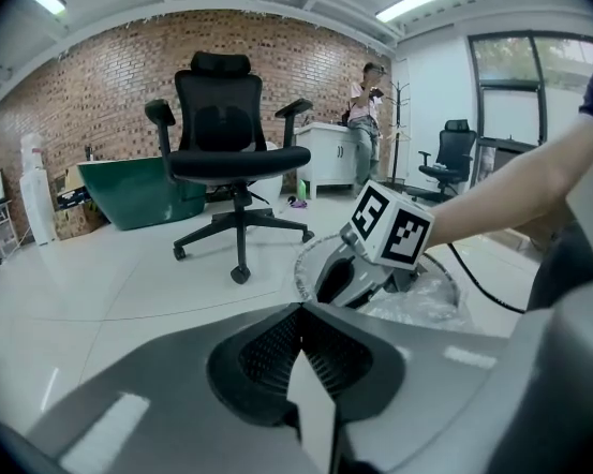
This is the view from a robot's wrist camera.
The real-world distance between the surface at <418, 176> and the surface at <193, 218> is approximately 293.0cm.
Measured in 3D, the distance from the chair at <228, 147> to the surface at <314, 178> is 102.6cm.
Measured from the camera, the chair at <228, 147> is 78.8cm away.
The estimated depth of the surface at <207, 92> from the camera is 63.1cm.
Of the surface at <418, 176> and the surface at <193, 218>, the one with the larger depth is the surface at <418, 176>.
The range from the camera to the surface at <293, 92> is 152.9cm.
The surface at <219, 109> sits 68.9cm from the camera.
